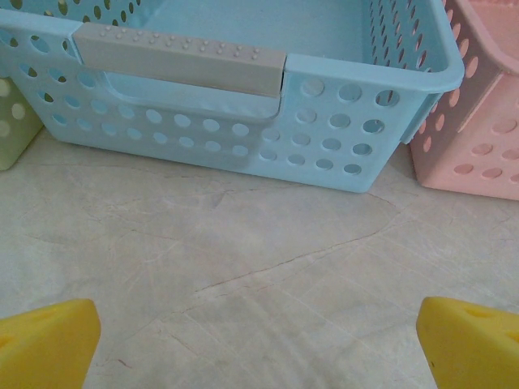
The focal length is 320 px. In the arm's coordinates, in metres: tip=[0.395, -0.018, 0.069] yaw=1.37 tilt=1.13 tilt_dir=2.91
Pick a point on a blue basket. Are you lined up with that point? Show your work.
Blue basket: at (324, 155)
Where the gripper would land if lowered straight down: (250, 355)
Offset right in the picture ≈ 0.035 m
Offset up in the picture ≈ 0.084 m
Picture right, in the arm's axes = (cos(yaw), sin(yaw)) = (cos(1.37), sin(1.37)) = (0.199, 0.980)
Picture up, in the arm's axes = (-sin(yaw), cos(yaw)) = (-0.980, 0.199)
Move = offset right × picture right + offset up × picture up = 0.035 × (0.199, 0.980) + 0.084 × (-0.980, 0.199) = (-0.075, 0.051) m
New position = tip + move = (0.395, -0.018) + (-0.075, 0.051) = (0.320, 0.033) m
Length of the move = √((-0.075)² + 0.051²) = 0.091 m
Lined up (within 0.02 m)? 0.091 ≥ 0.02, so no
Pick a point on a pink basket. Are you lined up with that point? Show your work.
Pink basket: at (478, 138)
Where the gripper would land if lowered straight down: (250, 355)
Offset right in the picture ≈ 0.103 m
Offset up in the picture ≈ 0.080 m
Picture right, in the arm's axes = (cos(yaw), sin(yaw)) = (cos(1.37), sin(1.37)) = (0.199, 0.980)
Picture up, in the arm's axes = (-sin(yaw), cos(yaw)) = (-0.980, 0.199)
Move = offset right × picture right + offset up × picture up = 0.103 × (0.199, 0.980) + 0.080 × (-0.980, 0.199) = (-0.058, 0.117) m
New position = tip + move = (0.395, -0.018) + (-0.058, 0.117) = (0.337, 0.099) m
Length of the move = √((-0.058)² + 0.117²) = 0.131 m
Lined up (within 0.02 m)? 0.131 ≥ 0.02, so no
